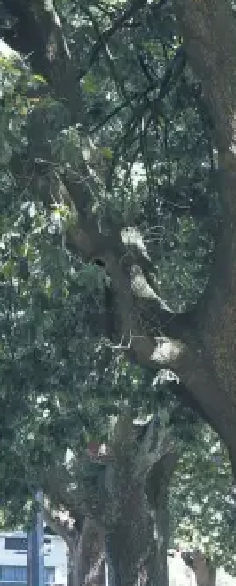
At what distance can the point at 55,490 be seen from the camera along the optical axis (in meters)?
25.3

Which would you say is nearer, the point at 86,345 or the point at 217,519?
the point at 86,345

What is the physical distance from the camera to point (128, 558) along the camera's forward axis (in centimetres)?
2402

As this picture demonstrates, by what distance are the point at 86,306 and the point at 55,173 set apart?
2304 millimetres

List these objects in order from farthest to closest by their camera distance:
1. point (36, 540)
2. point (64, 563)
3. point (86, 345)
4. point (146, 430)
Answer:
point (64, 563) → point (36, 540) → point (146, 430) → point (86, 345)

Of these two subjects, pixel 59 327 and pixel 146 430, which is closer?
pixel 59 327

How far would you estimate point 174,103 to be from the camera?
14035 mm

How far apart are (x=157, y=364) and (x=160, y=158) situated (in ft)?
10.4

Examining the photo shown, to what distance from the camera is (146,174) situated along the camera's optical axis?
14133 mm

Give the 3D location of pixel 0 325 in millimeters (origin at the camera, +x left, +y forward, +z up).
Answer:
(945, 14119, -264)

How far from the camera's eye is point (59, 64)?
11776 millimetres

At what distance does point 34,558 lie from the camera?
28.9 metres

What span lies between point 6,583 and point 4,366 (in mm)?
28184

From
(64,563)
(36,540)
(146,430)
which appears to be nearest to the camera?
(146,430)

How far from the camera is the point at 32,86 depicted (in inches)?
414

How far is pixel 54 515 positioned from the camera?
33.1 metres

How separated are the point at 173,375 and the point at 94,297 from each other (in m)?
0.78

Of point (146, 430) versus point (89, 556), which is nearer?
point (146, 430)

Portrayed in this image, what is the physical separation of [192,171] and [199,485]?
979 inches

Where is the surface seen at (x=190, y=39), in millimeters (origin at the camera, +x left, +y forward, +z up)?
(-461, 11031, 1604)

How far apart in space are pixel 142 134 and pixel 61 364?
6.67 ft

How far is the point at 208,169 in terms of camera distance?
45.8ft

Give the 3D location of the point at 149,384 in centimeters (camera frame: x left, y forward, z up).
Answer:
(-27, 1450, -76)
